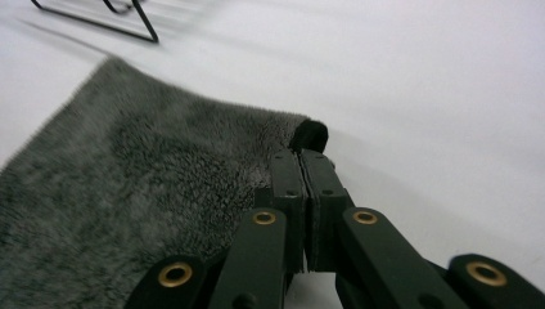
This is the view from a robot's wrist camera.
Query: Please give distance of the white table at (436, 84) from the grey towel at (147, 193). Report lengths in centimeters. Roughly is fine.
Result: ~17 cm
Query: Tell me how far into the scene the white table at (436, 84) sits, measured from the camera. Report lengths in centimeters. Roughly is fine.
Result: Close to 16 cm.
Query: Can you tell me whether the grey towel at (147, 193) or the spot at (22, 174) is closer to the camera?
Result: The grey towel at (147, 193) is nearer.
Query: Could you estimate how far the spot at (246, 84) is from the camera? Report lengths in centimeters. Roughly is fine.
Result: That's 19 cm.
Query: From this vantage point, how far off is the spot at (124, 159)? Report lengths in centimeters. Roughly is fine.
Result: 16 cm.
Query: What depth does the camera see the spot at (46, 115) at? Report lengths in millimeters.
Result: Close to 201 mm.
